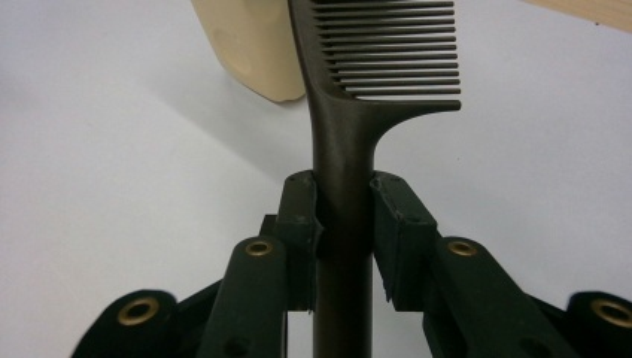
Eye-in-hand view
From the camera's viewpoint, the farther of point column 498, row 32 and the comb located at column 365, row 82 is point column 498, row 32.
From the camera's viewpoint, the farther of point column 392, row 154 and point column 90, row 39 is point column 90, row 39.
From the camera's viewpoint, the farther of point column 46, row 93 and point column 257, row 257 is point column 46, row 93.
From the camera's viewpoint, the farther of point column 122, row 257 and point column 81, row 154 is point column 81, row 154.
Between point column 392, row 154 and point column 498, row 32, the distance is 5.7 inches.
